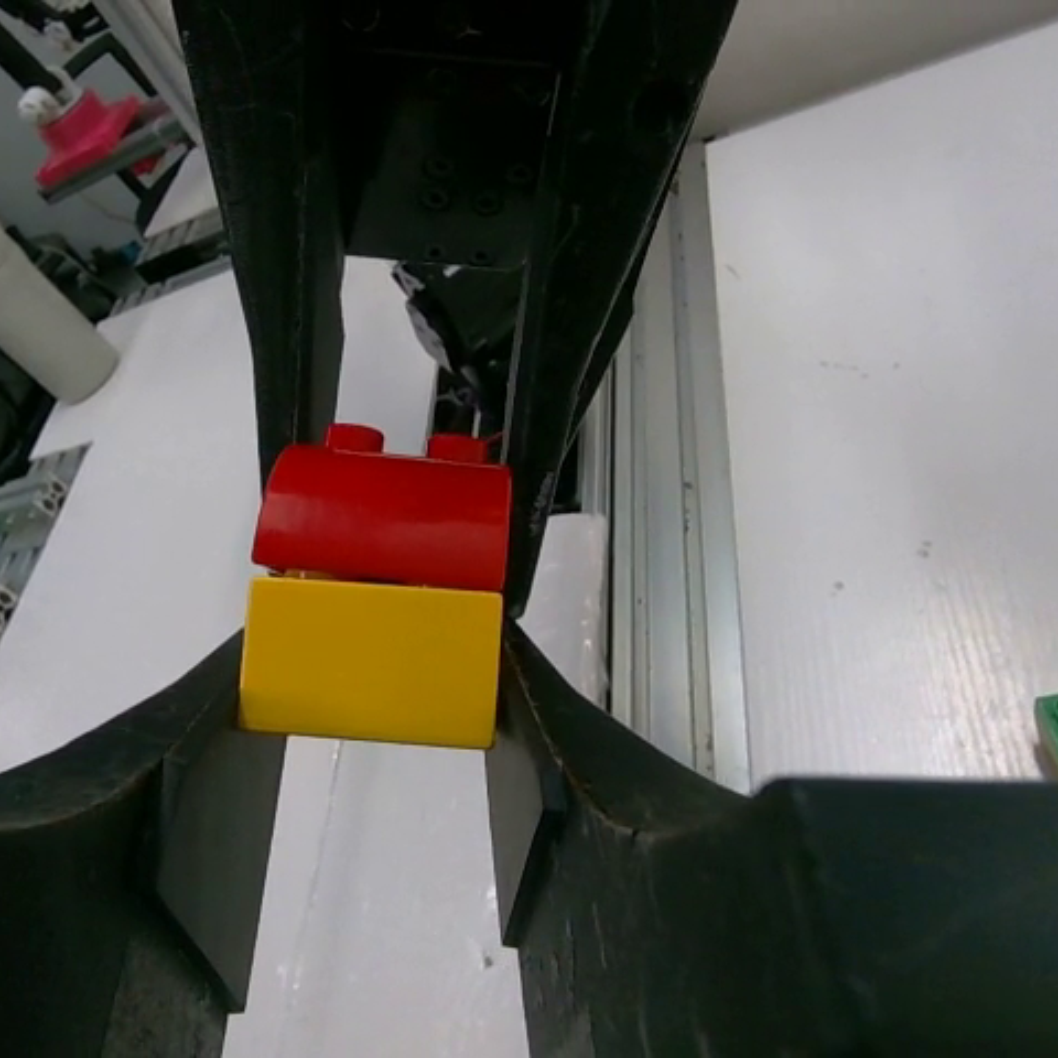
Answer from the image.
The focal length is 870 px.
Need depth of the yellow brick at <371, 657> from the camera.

The depth is 4.2 inches.

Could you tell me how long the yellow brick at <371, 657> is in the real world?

About 1.2 inches.

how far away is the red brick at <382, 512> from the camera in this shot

Maybe 4.6 inches.

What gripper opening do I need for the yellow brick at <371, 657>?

Somewhere near 0.7 inches.

